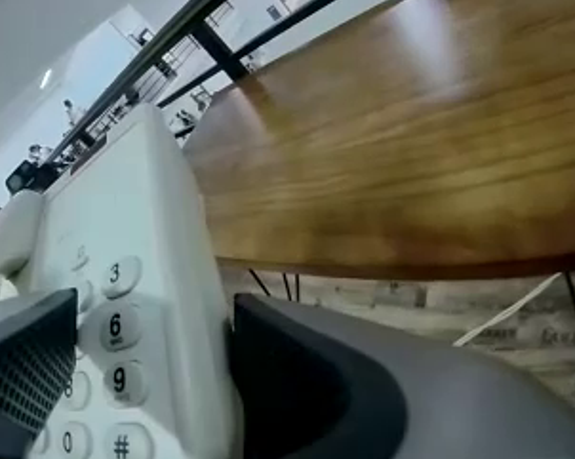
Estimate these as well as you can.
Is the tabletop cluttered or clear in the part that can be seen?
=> The visible part of the tabletop is clear, with nothing lying on the wood.
Tell me the distance between the camera and the spot at column 18, row 179. Answer in m.
=> Approximately 2.010 m.
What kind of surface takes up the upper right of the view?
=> It is a glossy brown wooden tabletop with visible grain.
How far away does the spot at column 246, row 162 sit from the point where this was shot? Answer in m.
=> Approximately 0.665 m.
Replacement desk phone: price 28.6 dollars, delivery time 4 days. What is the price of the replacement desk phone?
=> 28.6 dollars
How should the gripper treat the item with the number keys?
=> Hold it gently but firmly by its sides, and avoid pressing the keys.
